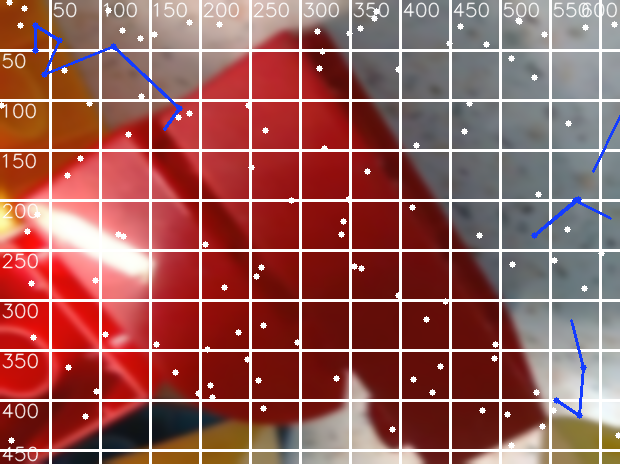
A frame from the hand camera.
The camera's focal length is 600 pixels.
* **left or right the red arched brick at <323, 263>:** Left.
